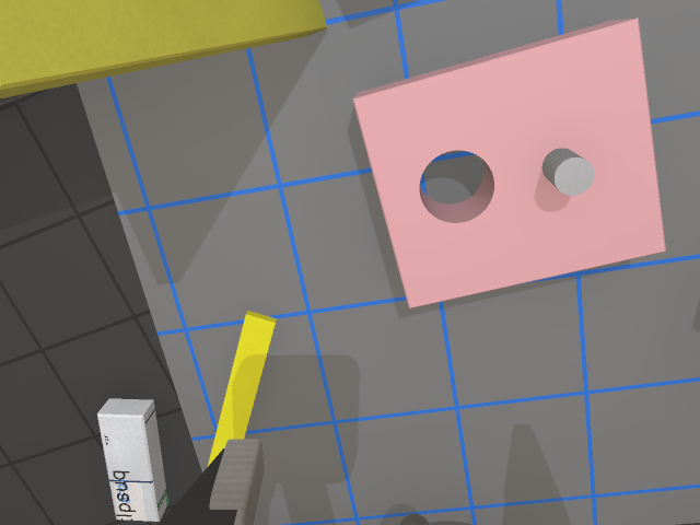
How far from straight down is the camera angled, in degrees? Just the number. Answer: 21
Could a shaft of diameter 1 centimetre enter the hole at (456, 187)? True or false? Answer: true
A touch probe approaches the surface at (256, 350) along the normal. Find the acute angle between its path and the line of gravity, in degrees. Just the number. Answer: 0
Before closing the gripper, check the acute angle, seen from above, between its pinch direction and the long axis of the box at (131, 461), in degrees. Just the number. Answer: 90
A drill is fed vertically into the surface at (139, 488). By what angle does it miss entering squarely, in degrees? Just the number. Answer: 0
